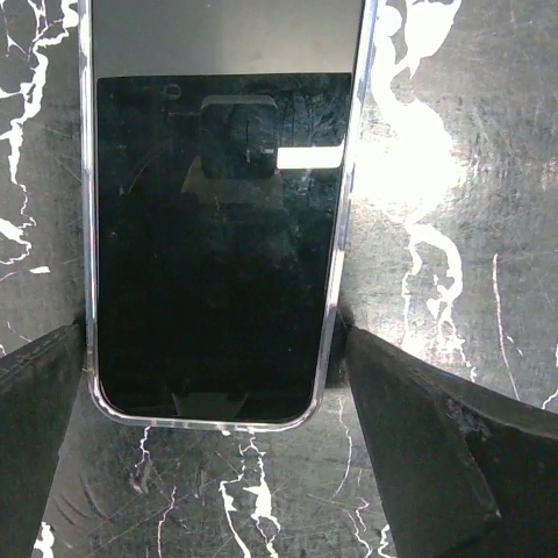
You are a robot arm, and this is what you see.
the phone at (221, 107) offset from gripper (L/R) (m; count right as positive): 0.002
the phone ahead of fingertips along the tool axis (m): 0.033
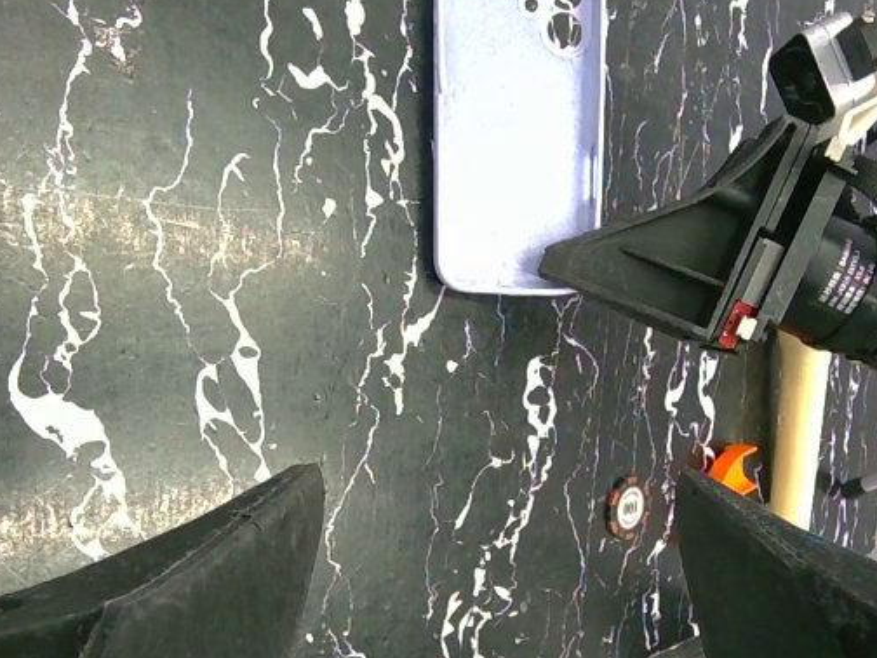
the phone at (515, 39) offset from gripper (L/R) (m; positive means right): 0.006
the phone ahead of fingertips along the tool axis (m): 0.255
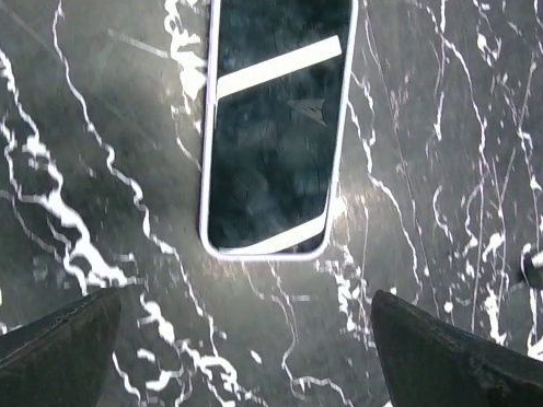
the phone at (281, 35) offset from gripper (L/R) (m; count right as positive): 0.018
the phone ahead of fingertips along the tool axis (m): 0.142
